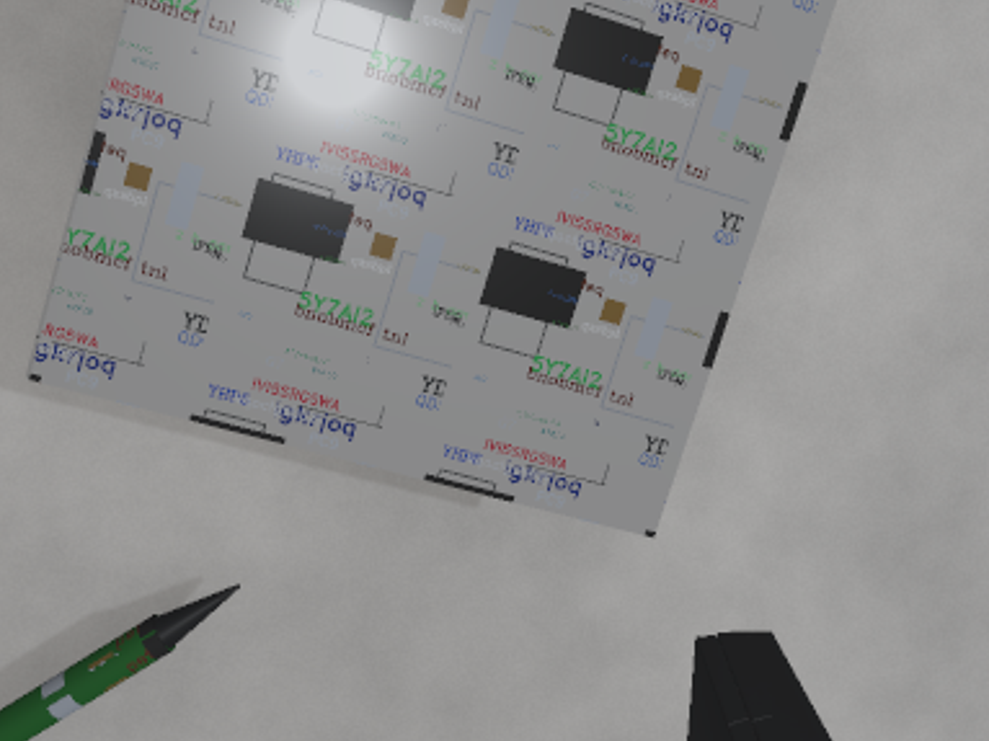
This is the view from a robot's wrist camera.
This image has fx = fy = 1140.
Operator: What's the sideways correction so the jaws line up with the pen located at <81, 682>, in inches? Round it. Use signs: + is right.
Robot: -3
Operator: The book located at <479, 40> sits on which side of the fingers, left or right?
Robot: right
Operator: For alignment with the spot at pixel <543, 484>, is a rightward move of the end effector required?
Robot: yep
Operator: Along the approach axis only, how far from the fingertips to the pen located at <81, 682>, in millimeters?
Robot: 123
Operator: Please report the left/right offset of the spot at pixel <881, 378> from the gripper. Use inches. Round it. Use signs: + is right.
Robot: 5
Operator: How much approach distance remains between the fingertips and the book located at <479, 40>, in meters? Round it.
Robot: 0.15
